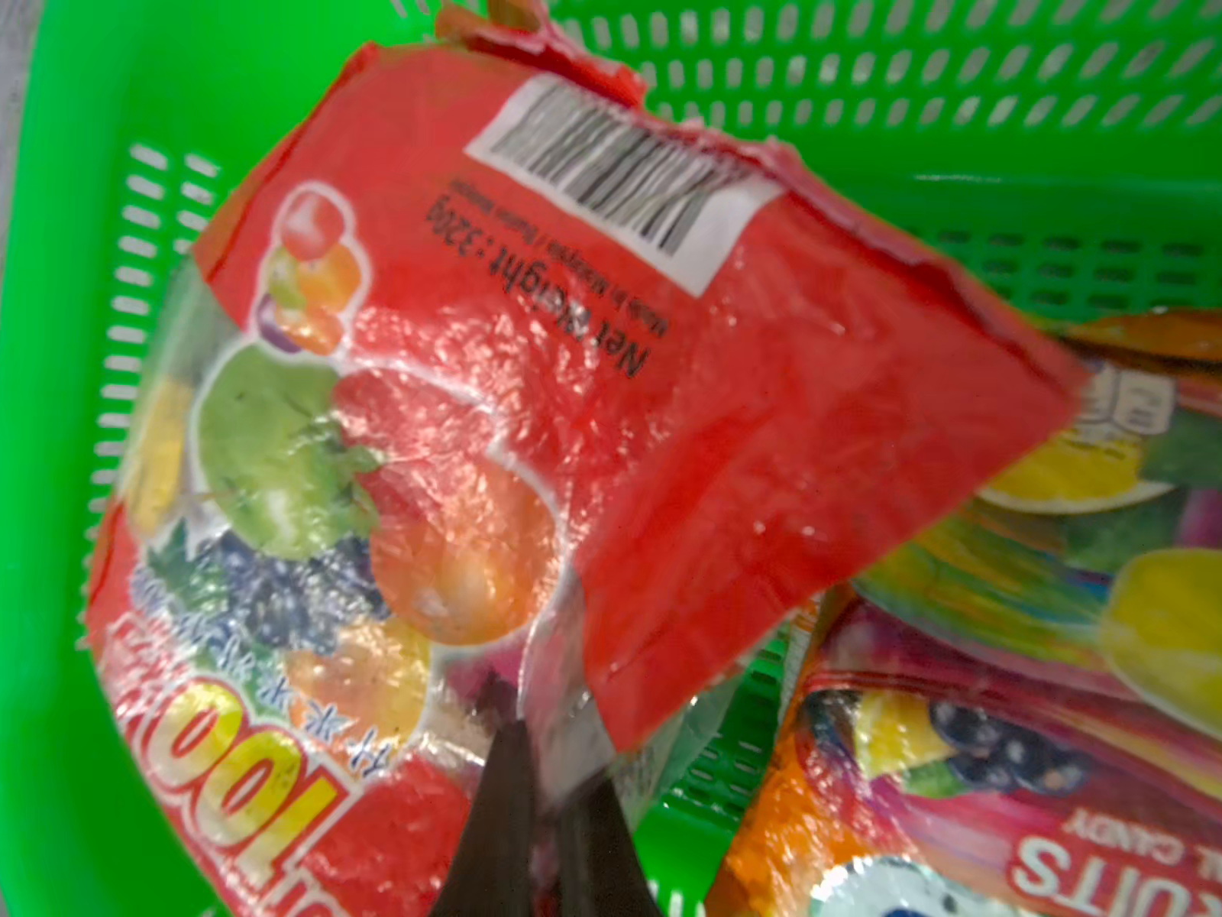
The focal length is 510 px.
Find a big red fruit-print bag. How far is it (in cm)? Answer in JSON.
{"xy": [560, 387], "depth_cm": 7.8}
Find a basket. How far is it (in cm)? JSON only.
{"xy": [1069, 138], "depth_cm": 12.2}
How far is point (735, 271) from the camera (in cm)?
7.0
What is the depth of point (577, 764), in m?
0.07
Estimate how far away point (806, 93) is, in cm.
12.9
